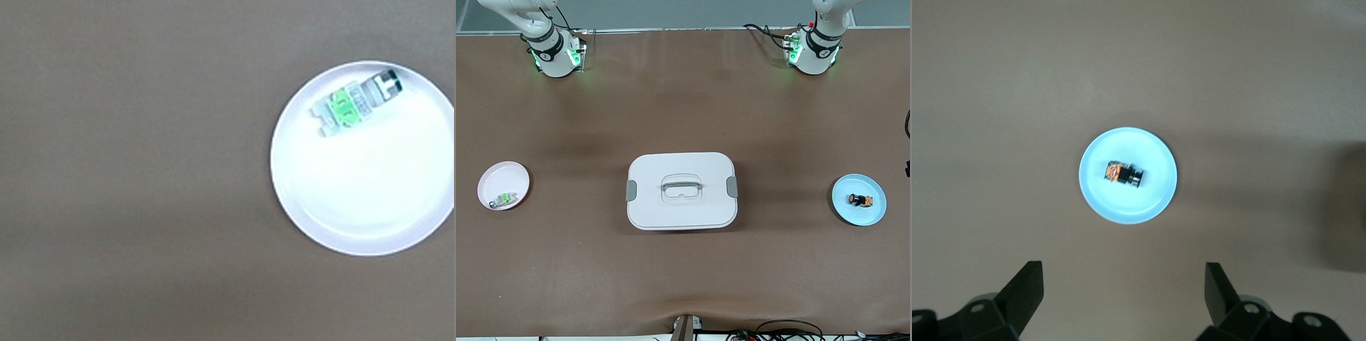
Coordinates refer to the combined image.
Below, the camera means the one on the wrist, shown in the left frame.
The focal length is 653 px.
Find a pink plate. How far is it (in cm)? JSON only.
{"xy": [375, 213], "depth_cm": 63.6}
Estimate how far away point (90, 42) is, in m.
0.631
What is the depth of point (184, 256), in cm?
64.8
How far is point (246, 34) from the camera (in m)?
0.625
